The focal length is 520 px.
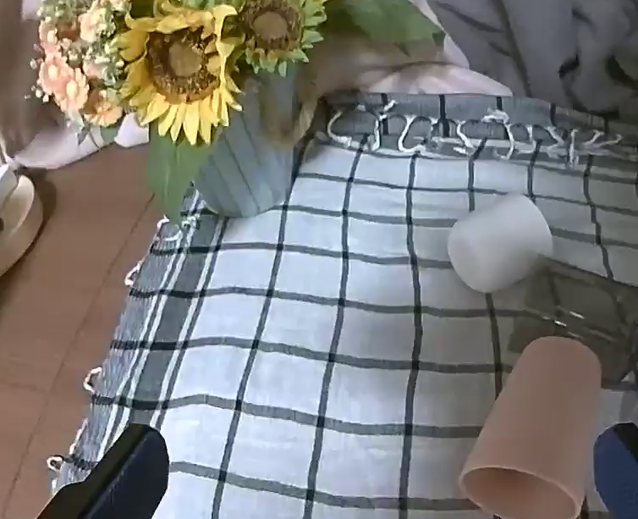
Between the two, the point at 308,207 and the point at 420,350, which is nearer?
the point at 420,350

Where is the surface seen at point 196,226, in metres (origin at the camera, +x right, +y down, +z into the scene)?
(-0.121, -0.033, 0.504)

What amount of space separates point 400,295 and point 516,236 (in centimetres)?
10.5

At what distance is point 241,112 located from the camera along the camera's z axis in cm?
40.5

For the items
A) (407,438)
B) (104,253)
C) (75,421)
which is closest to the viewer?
(407,438)

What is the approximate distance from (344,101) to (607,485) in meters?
0.52

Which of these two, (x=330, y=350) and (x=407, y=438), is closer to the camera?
(x=407, y=438)

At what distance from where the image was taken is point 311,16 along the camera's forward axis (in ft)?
1.06

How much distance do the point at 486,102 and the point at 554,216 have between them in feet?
0.50

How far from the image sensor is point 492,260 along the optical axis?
1.224 ft

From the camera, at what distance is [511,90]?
21.23 inches

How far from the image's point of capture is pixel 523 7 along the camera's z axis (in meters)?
0.43

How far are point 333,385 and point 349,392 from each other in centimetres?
1.3

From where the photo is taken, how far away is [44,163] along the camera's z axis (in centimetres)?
63.2

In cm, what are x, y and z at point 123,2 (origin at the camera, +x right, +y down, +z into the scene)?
(-13.4, -17.0, 30.0)

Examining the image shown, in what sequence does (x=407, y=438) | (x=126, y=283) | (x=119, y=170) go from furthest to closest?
1. (x=119, y=170)
2. (x=126, y=283)
3. (x=407, y=438)

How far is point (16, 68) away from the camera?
57.7 cm

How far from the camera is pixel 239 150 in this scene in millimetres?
440

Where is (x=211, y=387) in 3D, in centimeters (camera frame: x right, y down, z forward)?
(-8.1, 9.4, 37.3)

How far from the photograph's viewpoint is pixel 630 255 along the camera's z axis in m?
0.42

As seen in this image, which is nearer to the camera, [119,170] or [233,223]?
[233,223]

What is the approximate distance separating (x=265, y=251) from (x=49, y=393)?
9.12 inches

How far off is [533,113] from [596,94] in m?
0.08
